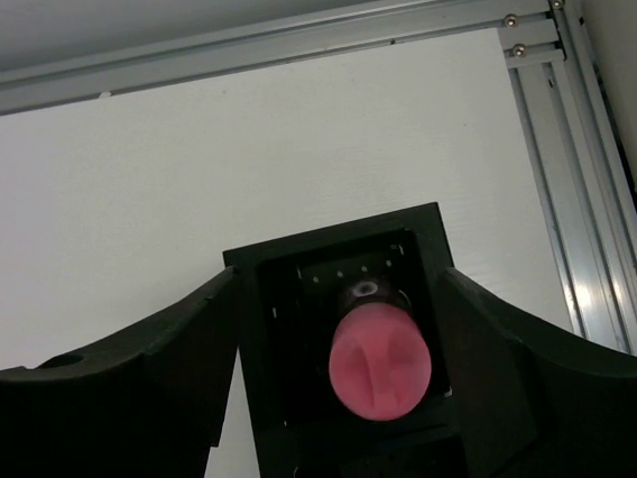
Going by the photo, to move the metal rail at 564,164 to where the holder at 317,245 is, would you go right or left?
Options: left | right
left

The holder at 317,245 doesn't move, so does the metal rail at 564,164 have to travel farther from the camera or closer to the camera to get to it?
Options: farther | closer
closer

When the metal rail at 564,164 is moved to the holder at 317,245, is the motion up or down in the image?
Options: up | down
down

